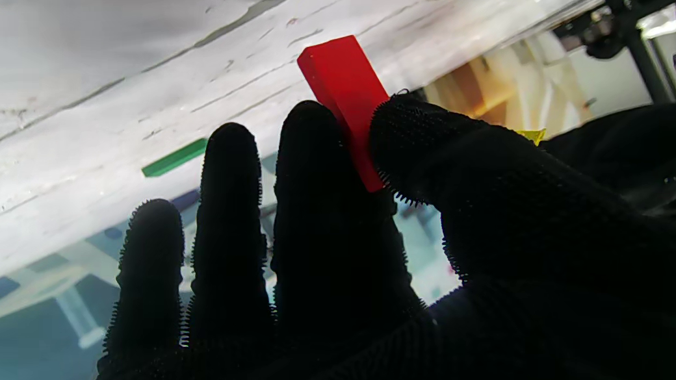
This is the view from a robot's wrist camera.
What is the depth value of the red domino at <343, 86>?
A: 65.0 centimeters
B: 35.5 centimeters
C: 10.6 centimeters
D: 19.4 centimeters
C: 10.6 centimeters
Looking at this photo, would you say the spot at <673, 340> is nearer to the camera than the spot at <195, 23>?
A: No
B: Yes
B: Yes
Camera-wise, the spot at <200, 112> or the spot at <243, 36>, which is closer?
A: the spot at <200, 112>
B: the spot at <243, 36>
B: the spot at <243, 36>
